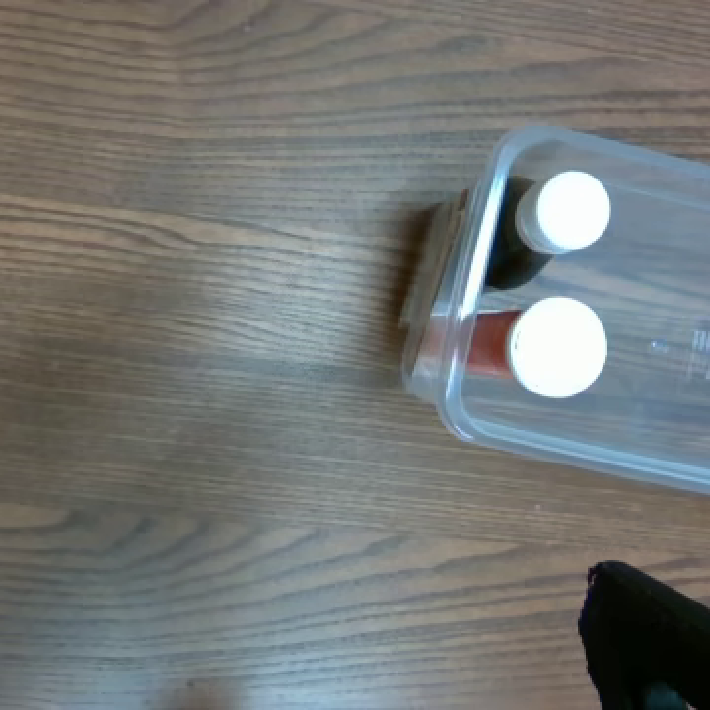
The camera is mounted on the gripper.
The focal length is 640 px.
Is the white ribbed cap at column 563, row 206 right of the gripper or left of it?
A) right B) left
A

